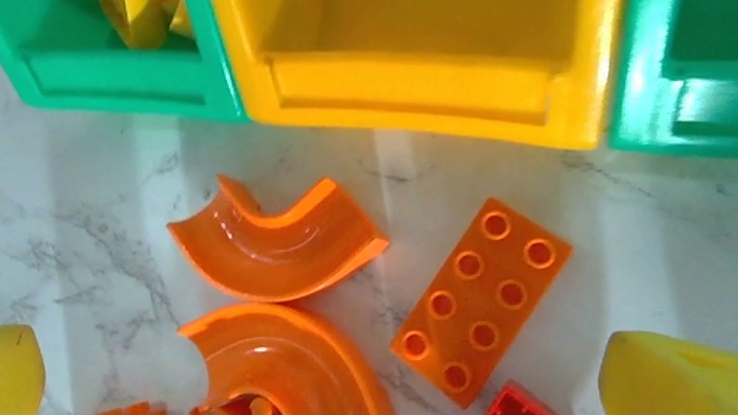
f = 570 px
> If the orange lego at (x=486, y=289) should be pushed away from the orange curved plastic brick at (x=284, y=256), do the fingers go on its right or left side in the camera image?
left
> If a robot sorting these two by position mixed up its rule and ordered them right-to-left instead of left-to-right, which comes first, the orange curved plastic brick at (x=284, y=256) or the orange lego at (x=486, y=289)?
the orange lego
